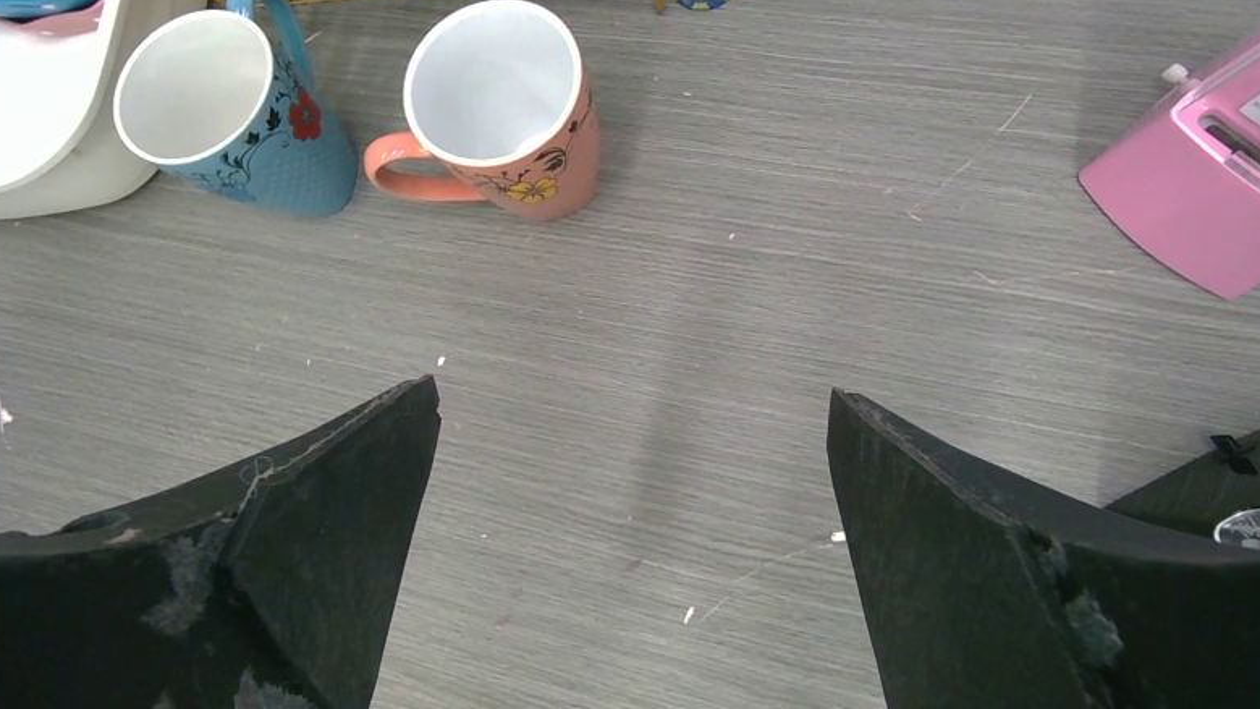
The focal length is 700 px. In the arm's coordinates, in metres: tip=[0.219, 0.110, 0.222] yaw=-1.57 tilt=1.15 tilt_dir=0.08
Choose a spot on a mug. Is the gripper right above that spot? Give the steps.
Mug: at (222, 114)
Where the gripper would land: (704, 463)
Gap right in the picture ≈ -0.245 m
Gap up in the picture ≈ 0.175 m
Picture right, in the arm's axes = (cos(yaw), sin(yaw)) = (cos(-1.57), sin(-1.57)) = (0.001, -1.000)
Picture up, in the arm's axes = (-sin(yaw), cos(yaw)) = (1.000, 0.001)
Move = gap right × picture right + gap up × picture up = -0.245 × (0.001, -1.000) + 0.175 × (1.000, 0.001) = (0.175, 0.245) m
Target = tip + move = (0.219, 0.110) + (0.175, 0.245) = (0.394, 0.355) m
Length of the move = √(0.175² + 0.245²) = 0.301 m
Lined up (within 0.02 m)? 0.301 ≥ 0.02, so no
